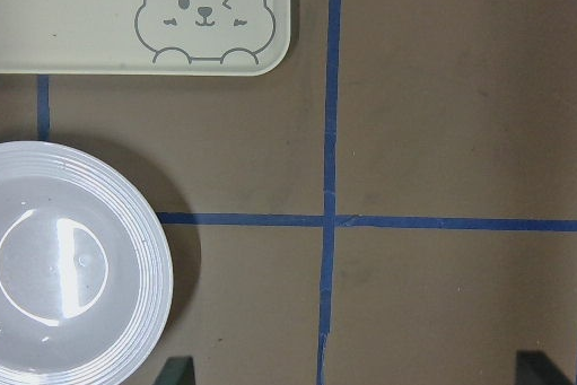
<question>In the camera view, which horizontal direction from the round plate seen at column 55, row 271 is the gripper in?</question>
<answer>right</answer>
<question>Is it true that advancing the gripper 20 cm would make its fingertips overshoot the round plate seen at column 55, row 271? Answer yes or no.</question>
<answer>No.</answer>
